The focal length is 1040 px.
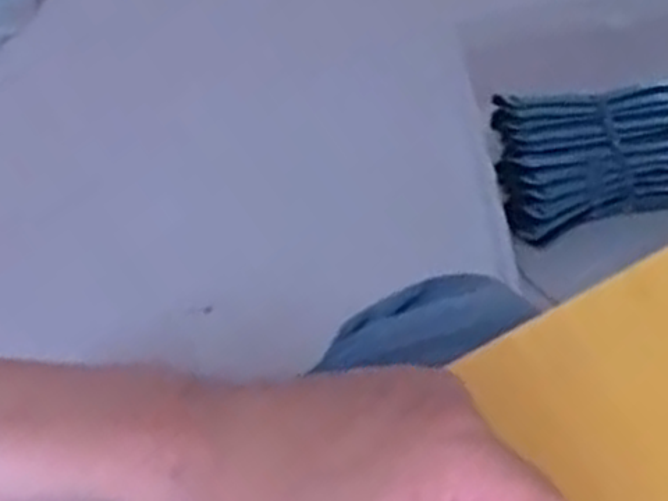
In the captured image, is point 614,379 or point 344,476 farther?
point 614,379

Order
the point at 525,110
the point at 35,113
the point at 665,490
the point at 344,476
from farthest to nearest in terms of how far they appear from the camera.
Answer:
the point at 35,113, the point at 525,110, the point at 665,490, the point at 344,476

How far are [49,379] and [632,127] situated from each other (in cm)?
73.6

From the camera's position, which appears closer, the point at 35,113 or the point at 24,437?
the point at 24,437

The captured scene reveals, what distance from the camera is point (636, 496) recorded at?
39.4 centimetres

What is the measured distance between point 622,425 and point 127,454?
0.196m

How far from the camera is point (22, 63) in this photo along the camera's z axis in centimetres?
109.5

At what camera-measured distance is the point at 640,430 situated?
0.400m

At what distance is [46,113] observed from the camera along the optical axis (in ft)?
3.591

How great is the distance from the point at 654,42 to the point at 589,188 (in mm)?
167

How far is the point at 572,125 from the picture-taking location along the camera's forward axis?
0.949 meters

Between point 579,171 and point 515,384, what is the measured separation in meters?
0.555

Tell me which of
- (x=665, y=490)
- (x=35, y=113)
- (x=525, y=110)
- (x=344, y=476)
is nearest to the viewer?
(x=344, y=476)

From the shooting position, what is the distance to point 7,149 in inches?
42.65

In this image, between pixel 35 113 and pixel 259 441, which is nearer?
pixel 259 441

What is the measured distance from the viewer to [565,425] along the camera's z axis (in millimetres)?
408

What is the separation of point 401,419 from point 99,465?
0.090 meters

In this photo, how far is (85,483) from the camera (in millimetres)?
316

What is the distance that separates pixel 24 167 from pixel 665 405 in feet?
2.706

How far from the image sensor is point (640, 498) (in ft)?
1.293

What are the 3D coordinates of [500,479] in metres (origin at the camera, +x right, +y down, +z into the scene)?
(0.050, 0.069, 0.312)

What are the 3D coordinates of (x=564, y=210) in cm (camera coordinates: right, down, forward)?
(20.7, -3.6, 92.2)

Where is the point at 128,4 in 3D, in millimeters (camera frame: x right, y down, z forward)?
(-211, -254, 1104)
